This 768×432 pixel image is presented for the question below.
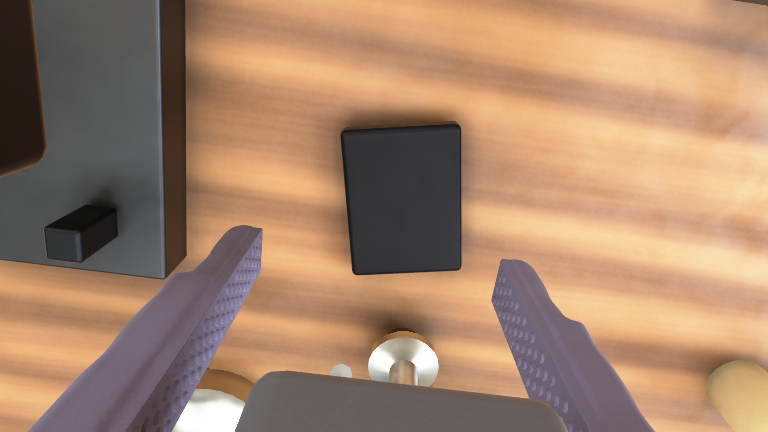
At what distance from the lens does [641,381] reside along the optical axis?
0.303 m

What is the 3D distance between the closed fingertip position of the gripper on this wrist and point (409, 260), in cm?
9.4

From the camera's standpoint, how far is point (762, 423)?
260 mm

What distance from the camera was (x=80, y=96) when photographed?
219 mm

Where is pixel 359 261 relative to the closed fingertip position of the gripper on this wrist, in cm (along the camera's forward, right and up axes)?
(9.3, -1.2, -0.8)

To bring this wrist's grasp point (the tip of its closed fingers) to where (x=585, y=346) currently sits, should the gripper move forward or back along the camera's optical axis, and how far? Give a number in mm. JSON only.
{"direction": "back", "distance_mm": 48}

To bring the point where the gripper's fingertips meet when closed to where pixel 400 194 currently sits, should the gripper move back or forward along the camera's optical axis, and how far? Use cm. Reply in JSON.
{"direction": "forward", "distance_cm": 8.0}

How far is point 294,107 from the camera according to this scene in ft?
0.811

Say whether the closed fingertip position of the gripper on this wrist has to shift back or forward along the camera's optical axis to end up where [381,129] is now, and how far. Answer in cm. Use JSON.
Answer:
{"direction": "forward", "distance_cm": 7.0}

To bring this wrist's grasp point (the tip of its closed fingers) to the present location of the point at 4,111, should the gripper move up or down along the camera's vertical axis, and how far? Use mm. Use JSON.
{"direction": "up", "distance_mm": 37}

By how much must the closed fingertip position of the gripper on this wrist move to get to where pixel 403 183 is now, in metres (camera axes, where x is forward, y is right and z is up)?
(0.078, 0.011, 0.033)

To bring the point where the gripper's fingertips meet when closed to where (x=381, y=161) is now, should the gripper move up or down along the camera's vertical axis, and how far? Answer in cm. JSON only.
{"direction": "up", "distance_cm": 4.4}

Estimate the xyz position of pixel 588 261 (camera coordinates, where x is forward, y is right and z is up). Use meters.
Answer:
(0.275, 0.116, -0.026)

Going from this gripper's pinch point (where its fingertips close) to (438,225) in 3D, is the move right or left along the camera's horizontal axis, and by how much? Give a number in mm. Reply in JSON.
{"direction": "right", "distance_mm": 30}

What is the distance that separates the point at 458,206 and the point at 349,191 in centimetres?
5.7

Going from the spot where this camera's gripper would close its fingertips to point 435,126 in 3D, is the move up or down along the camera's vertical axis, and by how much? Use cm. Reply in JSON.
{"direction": "up", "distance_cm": 6.1}

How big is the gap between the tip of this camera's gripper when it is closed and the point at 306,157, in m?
0.108

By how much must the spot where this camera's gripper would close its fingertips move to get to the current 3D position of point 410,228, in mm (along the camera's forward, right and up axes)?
(86, 15, 10)

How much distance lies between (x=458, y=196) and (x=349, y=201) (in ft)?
0.183

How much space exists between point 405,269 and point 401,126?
7.7 cm
